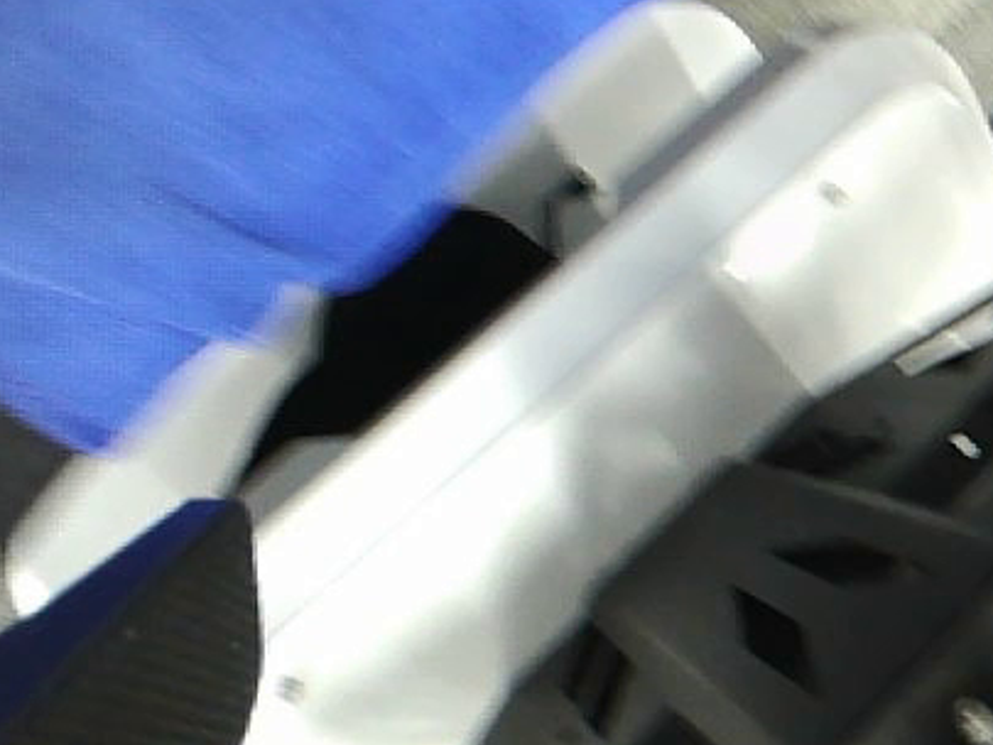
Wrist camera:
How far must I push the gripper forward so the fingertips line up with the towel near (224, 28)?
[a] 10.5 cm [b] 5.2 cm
[a]
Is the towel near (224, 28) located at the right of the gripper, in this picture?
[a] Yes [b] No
[b]
